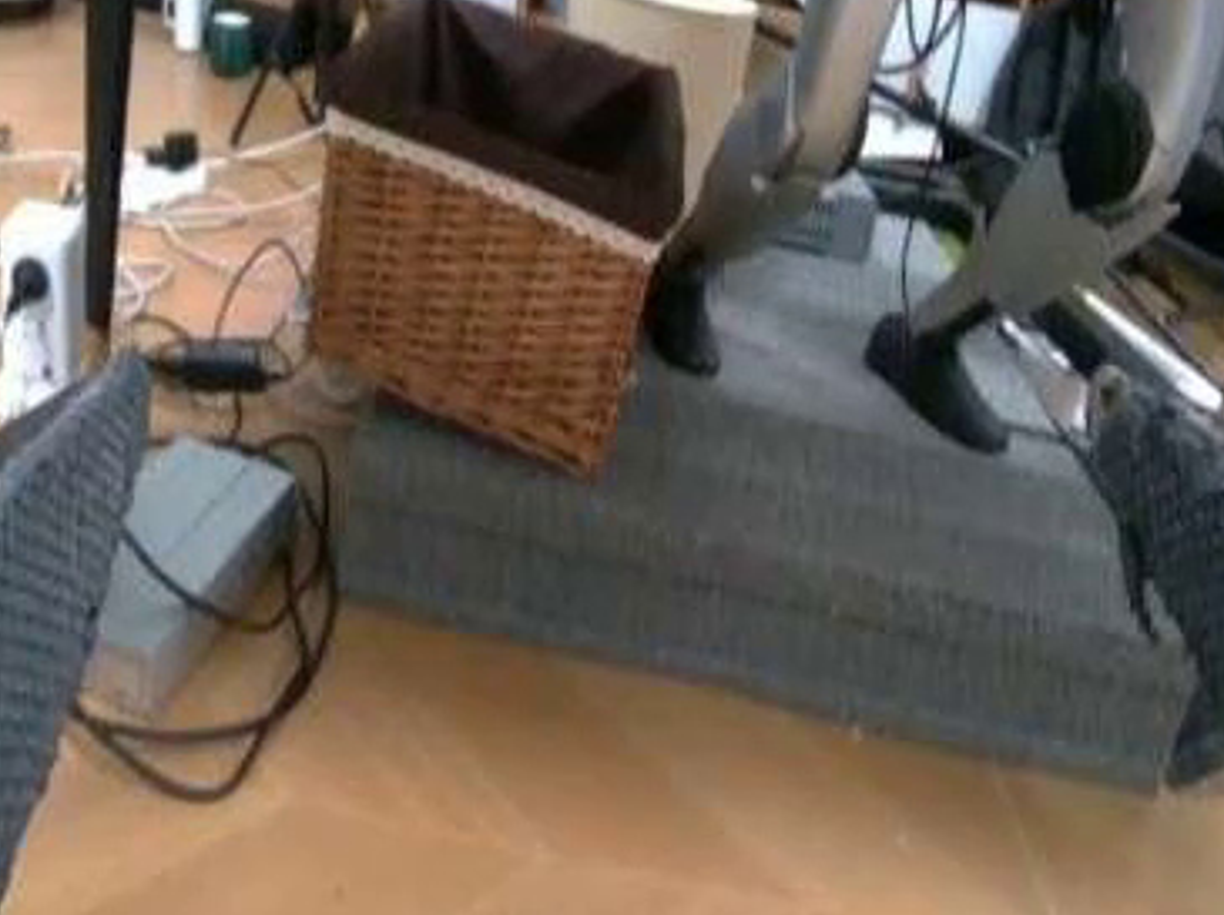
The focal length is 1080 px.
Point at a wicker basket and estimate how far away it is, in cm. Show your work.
Position in the image: (477, 289)
Edge pixels: (320, 236), (631, 361)
Apparent size = √((631 - 320)² + (361 - 236)²) = 335 px
Actual size ≈ 29.1 cm
Depth = focal length × actual size / apparent size = 1080 × 29.1 / 335 = 93.8 cm
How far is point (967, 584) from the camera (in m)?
0.951
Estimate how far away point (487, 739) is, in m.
0.887
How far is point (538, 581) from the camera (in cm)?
97.1
